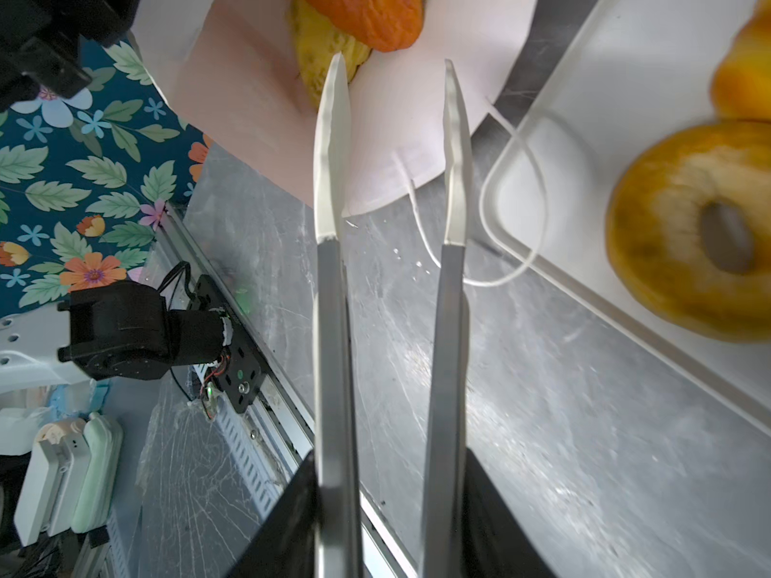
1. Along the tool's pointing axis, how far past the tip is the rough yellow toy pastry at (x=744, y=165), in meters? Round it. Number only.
0.09
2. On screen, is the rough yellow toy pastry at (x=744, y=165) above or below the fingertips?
above
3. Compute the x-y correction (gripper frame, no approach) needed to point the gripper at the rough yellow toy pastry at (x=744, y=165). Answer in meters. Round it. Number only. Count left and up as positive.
[-0.16, 0.07]
